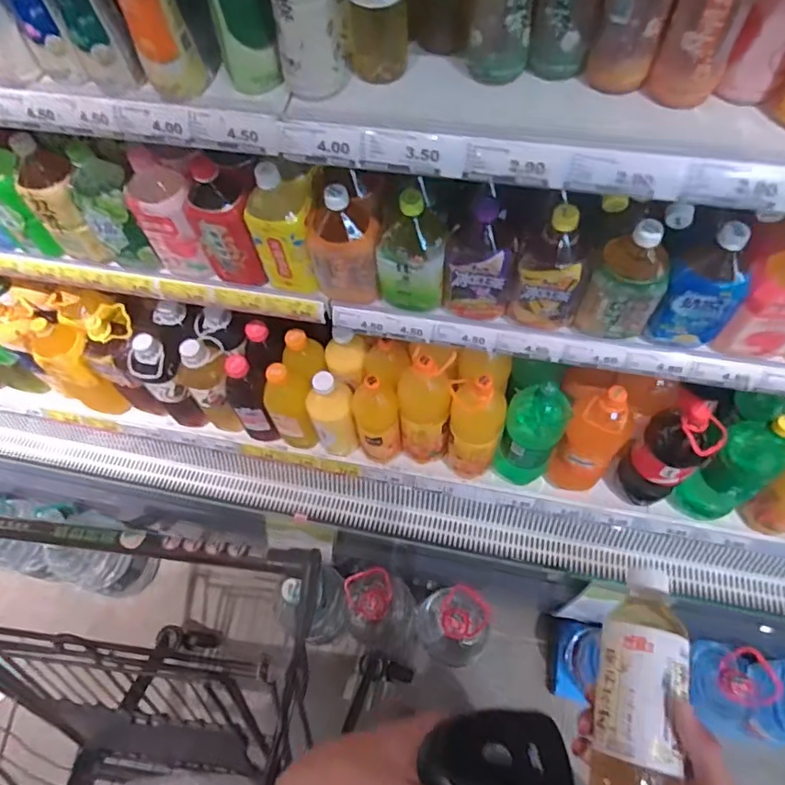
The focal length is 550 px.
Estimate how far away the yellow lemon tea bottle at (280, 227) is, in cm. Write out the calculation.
Edge pixels: (279, 160), (283, 291)
Actual size ≈ 19.0 cm
Size in pixels = sqrt((283 - 279)^2 + (291 - 160)^2) = 131 px
Distance from the camera = focal length * actual size / size in pixels = 550 * 19.0 / 131 = 79.8 cm
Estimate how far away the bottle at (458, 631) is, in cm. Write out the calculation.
Edge pixels: (455, 585), (455, 667)
Actual size ≈ 18.3 cm
Size in pixels = 667 - 585 = 82 px
Distance from the camera = focal length * actual size / size in pixels = 550 * 18.3 / 82 = 122.7 cm
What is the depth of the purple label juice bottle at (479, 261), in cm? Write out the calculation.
Edge pixels: (492, 187), (469, 318)
Actual size ≈ 18.6 cm
Size in pixels = sqrt((492 - 469)^2 + (318 - 187)^2) = 133 px
Distance from the camera = focal length * actual size / size in pixels = 550 * 18.6 / 133 = 76.9 cm
